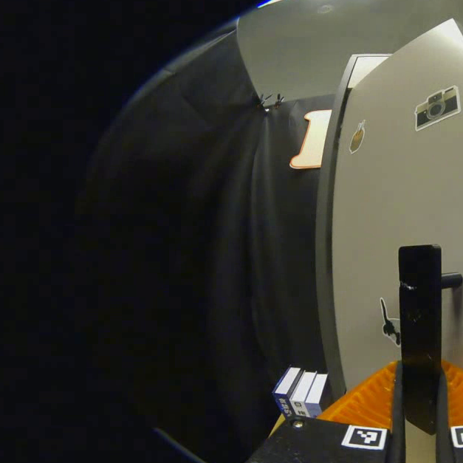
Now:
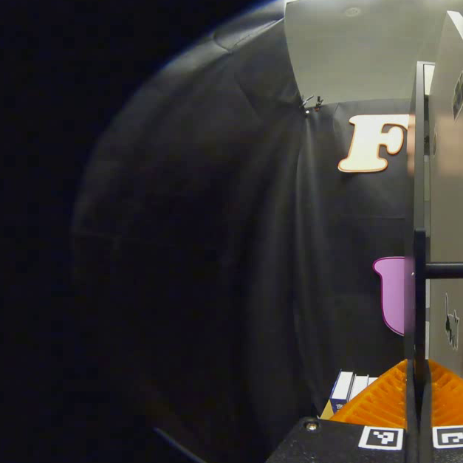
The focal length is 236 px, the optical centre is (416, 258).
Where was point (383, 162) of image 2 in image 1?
hidden
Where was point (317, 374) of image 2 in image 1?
[279, 369]
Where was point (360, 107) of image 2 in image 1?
[316, 103]
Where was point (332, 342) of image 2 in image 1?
[290, 336]
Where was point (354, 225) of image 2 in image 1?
[305, 221]
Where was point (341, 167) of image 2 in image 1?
[292, 164]
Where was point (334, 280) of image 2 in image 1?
[288, 276]
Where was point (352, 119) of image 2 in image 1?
[307, 116]
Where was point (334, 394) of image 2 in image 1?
[278, 389]
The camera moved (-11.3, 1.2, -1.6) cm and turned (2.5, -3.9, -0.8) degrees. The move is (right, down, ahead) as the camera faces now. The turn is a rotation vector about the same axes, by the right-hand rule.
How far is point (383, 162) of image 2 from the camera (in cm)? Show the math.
Same point in image 1: hidden, so can't triangulate
Depth ≈ 78.1 cm
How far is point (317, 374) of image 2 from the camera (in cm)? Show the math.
Same point in image 1: (279, 369)
Lens distortion: too large to triangulate
Depth ≈ 71.8 cm
